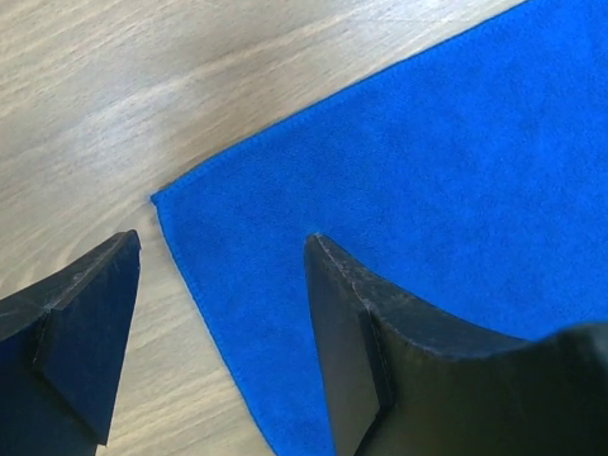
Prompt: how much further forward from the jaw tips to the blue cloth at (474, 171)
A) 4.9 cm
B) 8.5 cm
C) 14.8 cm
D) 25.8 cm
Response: B

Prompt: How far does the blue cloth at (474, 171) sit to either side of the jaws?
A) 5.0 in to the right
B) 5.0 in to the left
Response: A

